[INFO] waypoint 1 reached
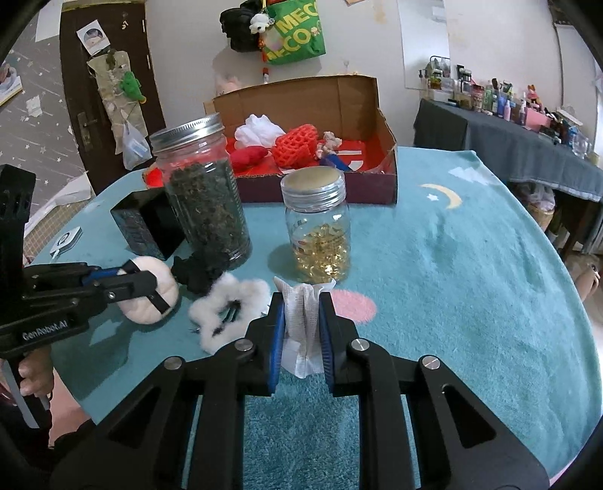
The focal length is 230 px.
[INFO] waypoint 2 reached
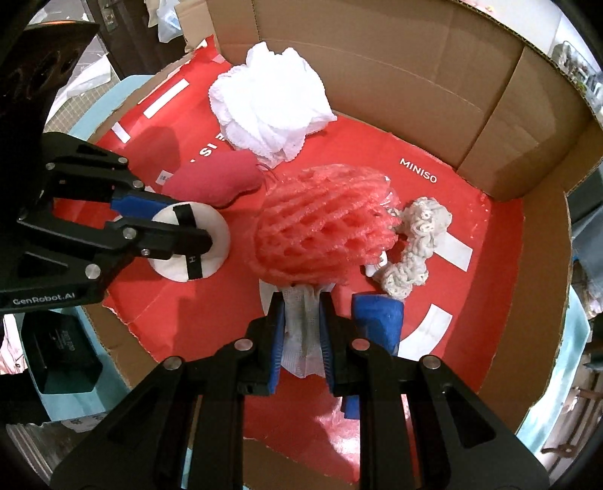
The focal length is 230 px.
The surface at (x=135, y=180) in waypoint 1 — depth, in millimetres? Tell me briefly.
Looks like 509 mm.
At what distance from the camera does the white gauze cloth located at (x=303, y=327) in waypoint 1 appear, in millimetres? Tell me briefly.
Roughly 117 mm.
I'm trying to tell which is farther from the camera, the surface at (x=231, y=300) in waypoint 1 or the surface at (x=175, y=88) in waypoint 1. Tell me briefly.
The surface at (x=175, y=88) in waypoint 1 is more distant.
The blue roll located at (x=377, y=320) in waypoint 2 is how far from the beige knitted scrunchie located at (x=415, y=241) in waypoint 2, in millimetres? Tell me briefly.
They're about 47 mm apart.
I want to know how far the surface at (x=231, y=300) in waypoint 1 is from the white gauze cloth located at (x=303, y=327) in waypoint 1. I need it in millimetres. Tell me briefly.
Estimated: 65 mm.
